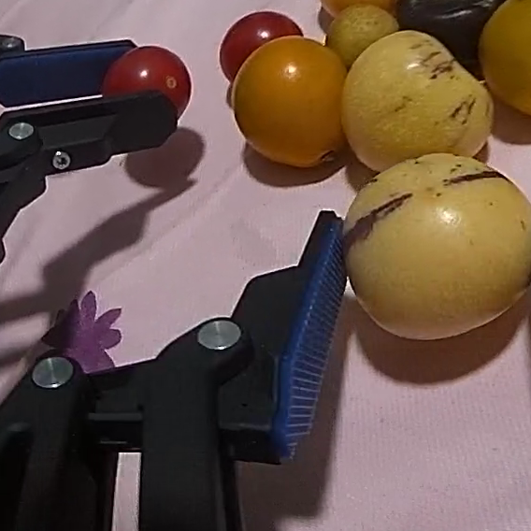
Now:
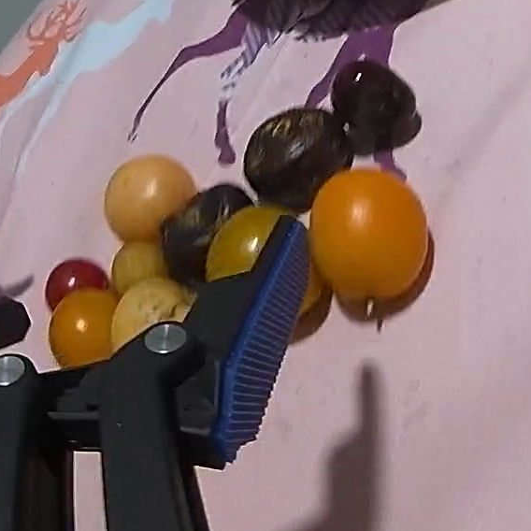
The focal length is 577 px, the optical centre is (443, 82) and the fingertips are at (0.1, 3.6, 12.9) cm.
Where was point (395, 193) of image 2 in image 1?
out of view
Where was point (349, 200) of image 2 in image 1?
out of view
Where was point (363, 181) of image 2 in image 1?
out of view
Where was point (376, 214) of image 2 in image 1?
out of view
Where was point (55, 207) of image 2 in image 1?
out of view
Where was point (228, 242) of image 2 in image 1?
[524, 9]
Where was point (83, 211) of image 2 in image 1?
out of view
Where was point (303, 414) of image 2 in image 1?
out of view
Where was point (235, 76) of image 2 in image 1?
out of view
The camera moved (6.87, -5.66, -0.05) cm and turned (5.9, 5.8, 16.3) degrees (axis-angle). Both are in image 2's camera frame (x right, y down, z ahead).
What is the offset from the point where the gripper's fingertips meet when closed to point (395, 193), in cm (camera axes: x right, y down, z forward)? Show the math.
Same point in image 1: out of view, so can't triangulate
Depth ~ 16.6 cm
Right of the camera = (x - centre x) * depth / focal length = (395 - 443) * 16.6 / 577 = -1.4 cm
Down from the camera = (y - centre y) * depth / focal length = (193 - 82) * 16.6 / 577 = 3.2 cm
From the fingertips = (right, down, depth) - fingertips = (-1.4, 3.2, 16.6) - (0.1, 3.6, 12.9) = (-1.5, -0.4, 3.7) cm
Is that point where the fingertips would close? no
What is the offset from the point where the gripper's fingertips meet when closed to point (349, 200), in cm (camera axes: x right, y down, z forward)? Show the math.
Same point in image 1: out of view, so can't triangulate
Depth ~ 16.3 cm
Right of the camera = (x - centre x) * depth / focal length = (349 - 443) * 16.3 / 577 = -2.7 cm
Down from the camera = (y - centre y) * depth / focal length = (200 - 82) * 16.3 / 577 = 3.3 cm
From the fingertips = (right, down, depth) - fingertips = (-2.7, 3.3, 16.3) - (0.1, 3.6, 12.9) = (-2.8, -0.3, 3.4) cm
Is that point where the fingertips would close? no
